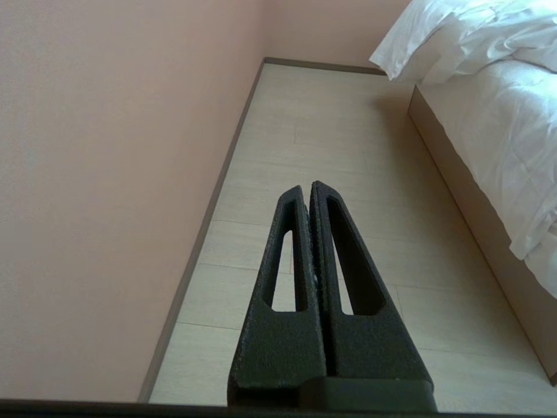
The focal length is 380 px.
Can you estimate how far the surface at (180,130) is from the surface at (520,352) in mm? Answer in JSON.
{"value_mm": 934}
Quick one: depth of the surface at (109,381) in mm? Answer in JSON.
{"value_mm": 558}
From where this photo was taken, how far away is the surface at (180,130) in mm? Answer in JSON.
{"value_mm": 786}
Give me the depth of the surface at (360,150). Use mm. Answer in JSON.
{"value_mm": 1643}
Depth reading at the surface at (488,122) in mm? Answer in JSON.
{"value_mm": 880}
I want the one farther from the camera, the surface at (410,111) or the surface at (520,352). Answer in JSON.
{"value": "surface at (410,111)"}
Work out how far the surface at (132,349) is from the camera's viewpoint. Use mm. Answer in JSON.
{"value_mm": 646}
